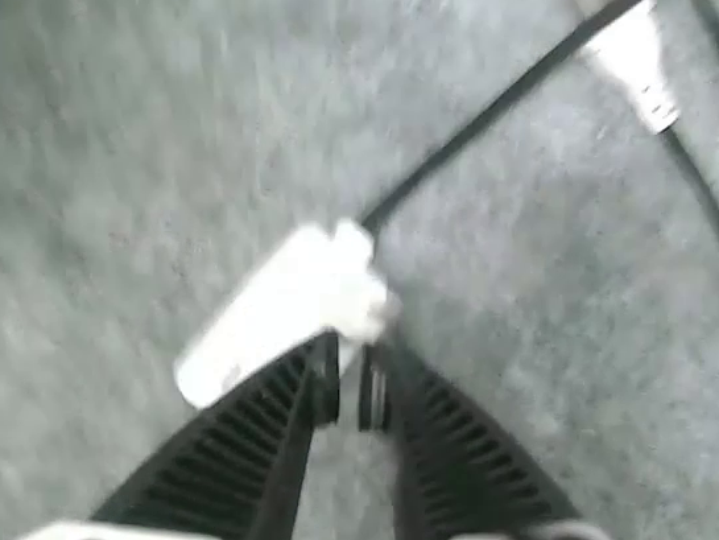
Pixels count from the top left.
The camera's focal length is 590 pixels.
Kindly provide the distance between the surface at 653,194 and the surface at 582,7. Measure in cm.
6.3
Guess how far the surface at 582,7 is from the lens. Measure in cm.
18.2
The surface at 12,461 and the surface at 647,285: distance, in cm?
18.2
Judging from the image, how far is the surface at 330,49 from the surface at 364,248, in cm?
5.7
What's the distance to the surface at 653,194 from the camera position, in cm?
18.5
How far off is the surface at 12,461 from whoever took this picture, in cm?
15.0
